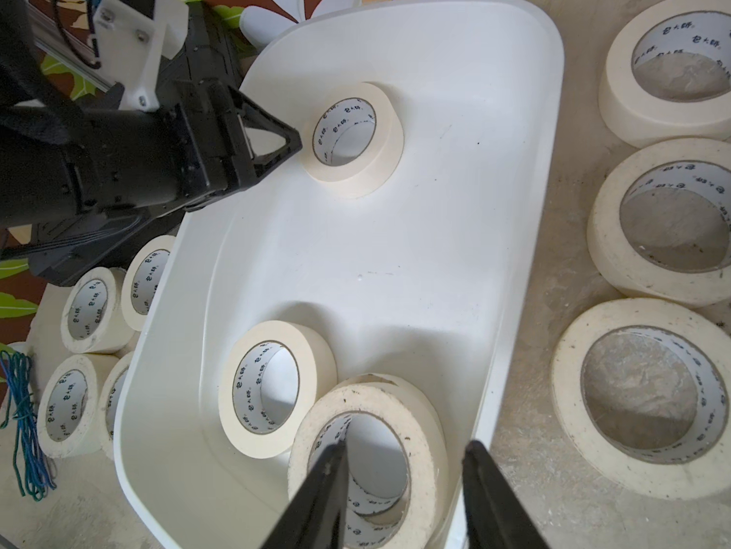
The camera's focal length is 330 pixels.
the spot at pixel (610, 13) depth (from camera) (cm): 30.4
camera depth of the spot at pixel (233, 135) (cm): 23.6
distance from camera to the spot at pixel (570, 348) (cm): 22.1
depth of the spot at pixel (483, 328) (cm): 28.3
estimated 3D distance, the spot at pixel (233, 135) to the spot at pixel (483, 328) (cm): 24.1
